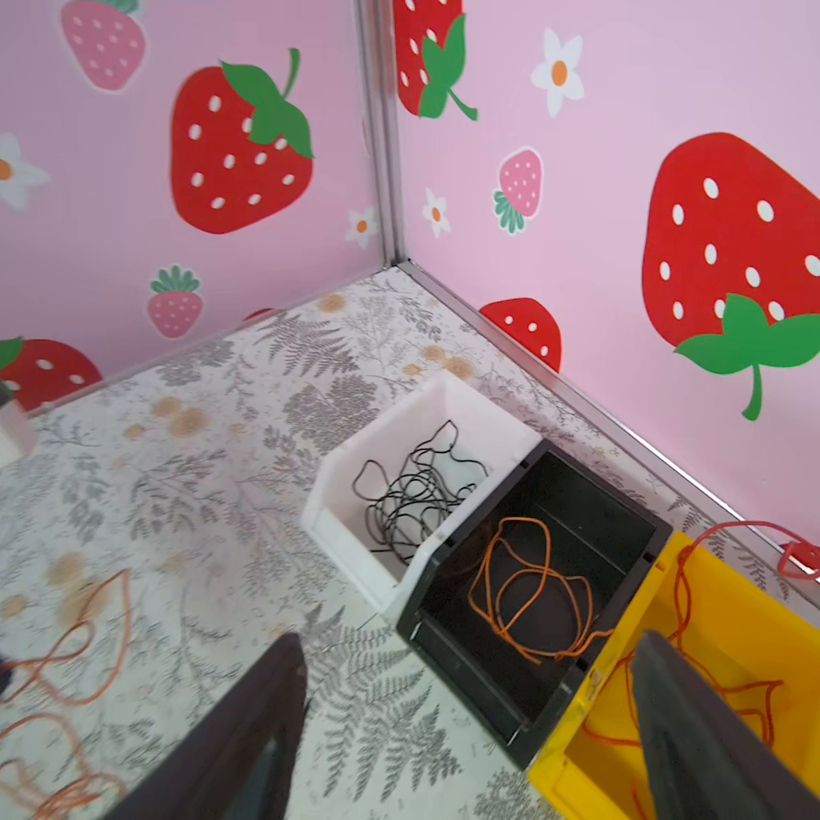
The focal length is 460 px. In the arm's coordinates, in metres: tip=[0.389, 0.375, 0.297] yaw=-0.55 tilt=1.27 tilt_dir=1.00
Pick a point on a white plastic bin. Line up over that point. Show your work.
White plastic bin: pixel (497, 439)
Going straight down, the gripper lands: below the image
Offset right in the image ≈ 0.043 m
Offset up in the image ≈ 0.253 m
Image right, in the arm's axes = (cos(yaw), sin(yaw)) = (cos(-0.55), sin(-0.55)) = (0.853, -0.523)
Image up, in the arm's axes = (-sin(yaw), cos(yaw)) = (0.523, 0.853)
Move = offset right × image right + offset up × image up = 0.043 × (0.853, -0.523) + 0.253 × (0.523, 0.853) = (0.169, 0.193) m
Target = tip + move = (0.389, 0.375) + (0.169, 0.193) = (0.558, 0.568) m
Distance to move = √(0.169² + 0.193²) = 0.257 m
Lined up before moving (within 0.02 m)? 0.257 ≥ 0.02, so no
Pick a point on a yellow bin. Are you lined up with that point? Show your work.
Yellow bin: pixel (747, 639)
Going straight down, the gripper lands: below the image
Offset right in the image ≈ 0.218 m
Offset up in the image ≈ 0.092 m
Image right, in the arm's axes = (cos(yaw), sin(yaw)) = (cos(-0.55), sin(-0.55)) = (0.853, -0.523)
Image up, in the arm's axes = (-sin(yaw), cos(yaw)) = (0.523, 0.853)
Move = offset right × image right + offset up × image up = 0.218 × (0.853, -0.523) + 0.092 × (0.523, 0.853) = (0.234, -0.036) m
Target = tip + move = (0.389, 0.375) + (0.234, -0.036) = (0.623, 0.339) m
Distance to move = √(0.234² + (-0.036)²) = 0.237 m
Lined up (within 0.02 m)? 0.237 ≥ 0.02, so no
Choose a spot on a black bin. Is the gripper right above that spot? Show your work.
Black bin: pixel (610, 536)
Going straight down, the gripper lands: below the image
Offset right in the image ≈ 0.138 m
Offset up in the image ≈ 0.171 m
Image right, in the arm's axes = (cos(yaw), sin(yaw)) = (cos(-0.55), sin(-0.55)) = (0.853, -0.523)
Image up, in the arm's axes = (-sin(yaw), cos(yaw)) = (0.523, 0.853)
Move = offset right × image right + offset up × image up = 0.138 × (0.853, -0.523) + 0.171 × (0.523, 0.853) = (0.207, 0.074) m
Target = tip + move = (0.389, 0.375) + (0.207, 0.074) = (0.596, 0.449) m
Distance to move = √(0.207² + 0.074²) = 0.220 m
Lined up (within 0.02 m)? 0.220 ≥ 0.02, so no
